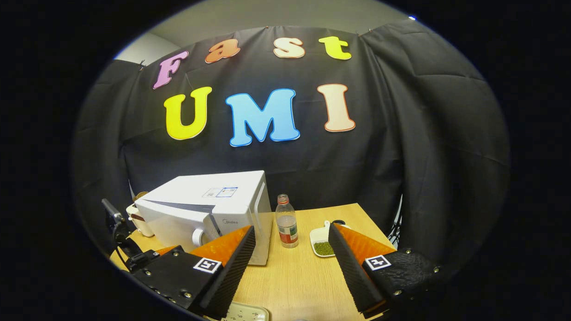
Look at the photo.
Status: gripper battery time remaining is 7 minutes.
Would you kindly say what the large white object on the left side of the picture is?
A white microwave

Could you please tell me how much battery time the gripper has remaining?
7 minutes

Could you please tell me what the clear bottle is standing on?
The clear bottle is standing on the wooden table.

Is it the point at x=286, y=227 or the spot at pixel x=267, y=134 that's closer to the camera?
The point at x=286, y=227

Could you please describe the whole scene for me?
A fisheye view shows a light wooden table with a white microwave, a bottle and a few other items on it. Behind it hangs a black cloth with colorful letters reading "Fast UMI". The two jaws of a gripper, with black and orange parts, reach in from the bottom.

